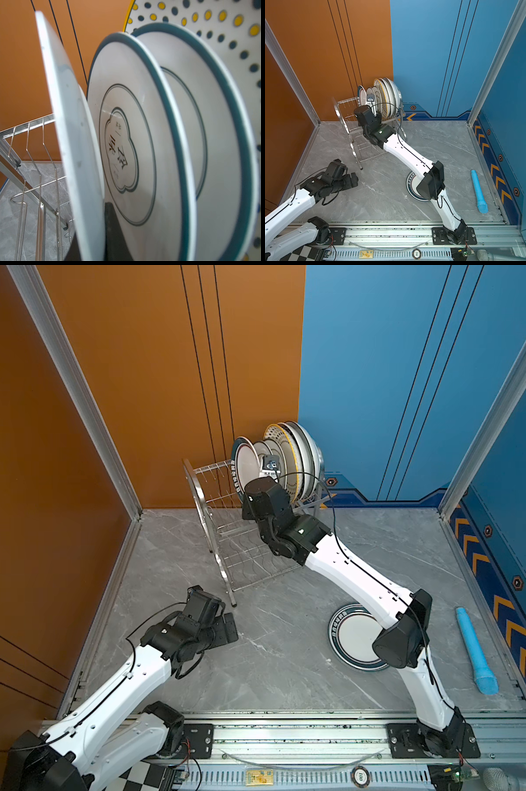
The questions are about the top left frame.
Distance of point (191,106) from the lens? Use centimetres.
9.5

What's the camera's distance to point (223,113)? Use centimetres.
8.0

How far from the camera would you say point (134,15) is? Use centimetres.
13.9

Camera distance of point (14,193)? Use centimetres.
46.1

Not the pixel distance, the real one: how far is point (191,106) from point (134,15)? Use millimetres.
103

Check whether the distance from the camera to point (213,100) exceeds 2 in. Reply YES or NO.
YES

